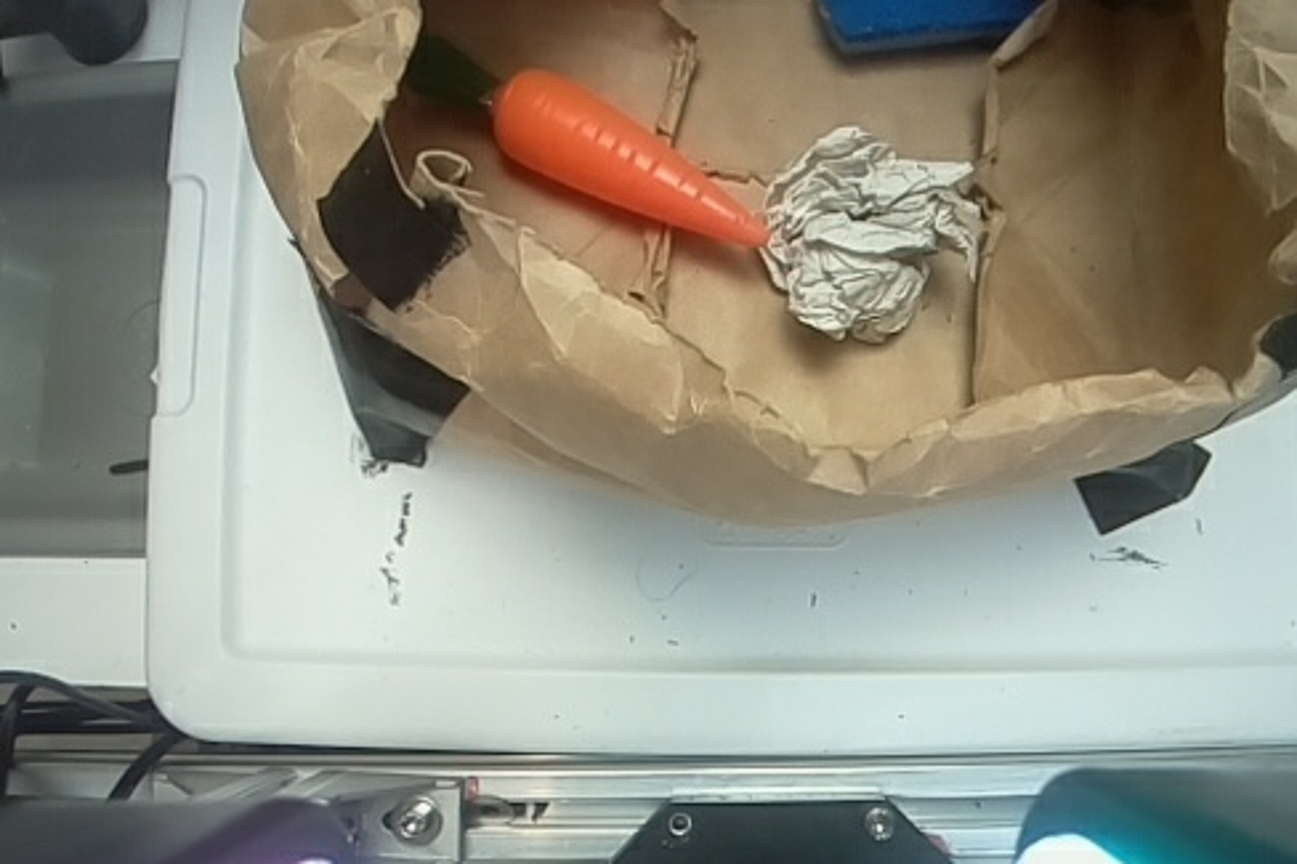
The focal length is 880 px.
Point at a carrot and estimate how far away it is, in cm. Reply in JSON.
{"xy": [559, 131], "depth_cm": 26.9}
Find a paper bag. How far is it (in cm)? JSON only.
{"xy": [1157, 139], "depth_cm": 27.8}
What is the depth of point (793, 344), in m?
0.288
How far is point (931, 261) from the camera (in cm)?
28.9
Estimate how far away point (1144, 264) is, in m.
0.280
